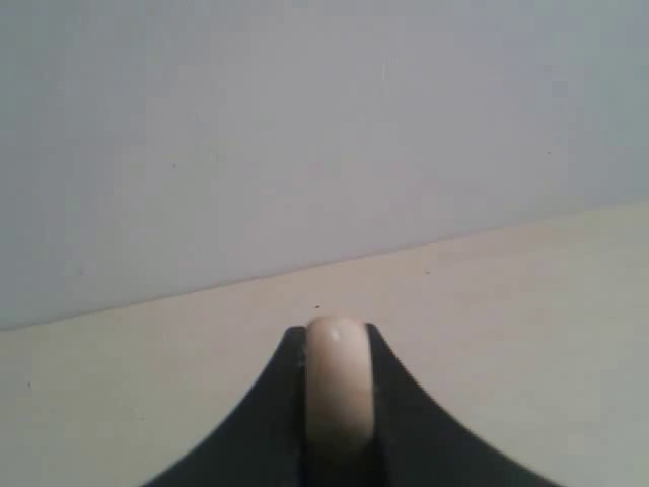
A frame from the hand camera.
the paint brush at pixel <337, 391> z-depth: 9.1 centimeters
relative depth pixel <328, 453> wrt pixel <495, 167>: -40.9 centimeters
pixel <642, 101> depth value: 51.4 centimeters
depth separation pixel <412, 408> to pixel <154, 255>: 35.0 centimeters
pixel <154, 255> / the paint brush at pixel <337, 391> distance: 37.4 centimeters
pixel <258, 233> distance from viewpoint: 45.4 centimeters
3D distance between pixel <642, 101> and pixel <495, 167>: 16.9 centimeters
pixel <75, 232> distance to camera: 40.4 centimeters
